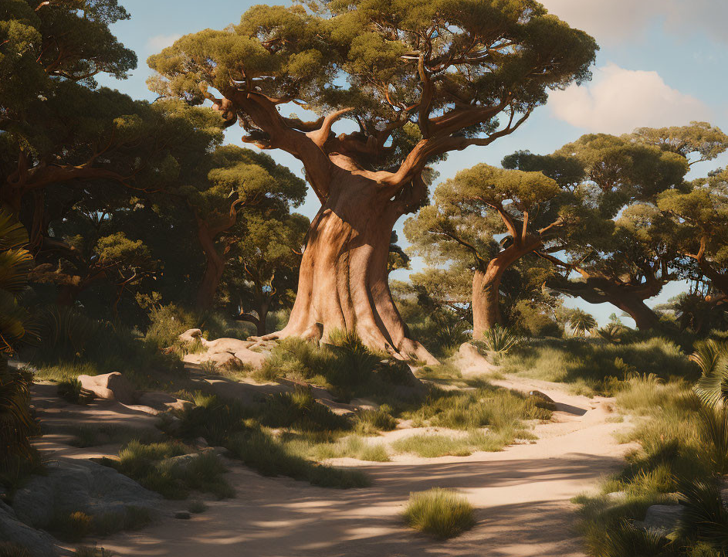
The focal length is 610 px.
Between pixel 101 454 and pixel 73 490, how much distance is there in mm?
1681

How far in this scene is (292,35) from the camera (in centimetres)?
1893

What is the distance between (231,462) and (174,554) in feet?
12.1

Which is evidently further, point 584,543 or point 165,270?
point 165,270

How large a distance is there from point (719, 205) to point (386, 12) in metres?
20.6

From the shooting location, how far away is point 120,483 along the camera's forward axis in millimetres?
6561

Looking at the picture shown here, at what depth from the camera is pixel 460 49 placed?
1838 centimetres

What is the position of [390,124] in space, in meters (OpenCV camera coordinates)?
(0.94, -5.50, 21.67)

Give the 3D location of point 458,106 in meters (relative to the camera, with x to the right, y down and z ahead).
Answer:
(3.27, -5.98, 21.03)

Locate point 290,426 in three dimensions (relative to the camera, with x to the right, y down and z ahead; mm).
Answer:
(-1366, 2756, 11377)

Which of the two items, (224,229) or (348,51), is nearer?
(348,51)

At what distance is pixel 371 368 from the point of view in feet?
55.1

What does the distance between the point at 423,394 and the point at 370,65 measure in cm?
971

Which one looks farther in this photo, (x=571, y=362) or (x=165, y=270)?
(x=165, y=270)

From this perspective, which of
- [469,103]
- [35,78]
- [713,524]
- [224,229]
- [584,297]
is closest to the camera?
[713,524]

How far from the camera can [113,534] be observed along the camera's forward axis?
18.5 feet

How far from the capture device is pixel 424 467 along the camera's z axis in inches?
359

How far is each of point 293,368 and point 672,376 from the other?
1116 centimetres

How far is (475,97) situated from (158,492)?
56.1 feet

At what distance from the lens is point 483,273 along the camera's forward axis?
2688 cm

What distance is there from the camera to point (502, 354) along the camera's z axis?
73.2 ft

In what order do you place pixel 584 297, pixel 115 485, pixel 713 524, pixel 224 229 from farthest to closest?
pixel 584 297
pixel 224 229
pixel 115 485
pixel 713 524

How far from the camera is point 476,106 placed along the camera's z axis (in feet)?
67.0
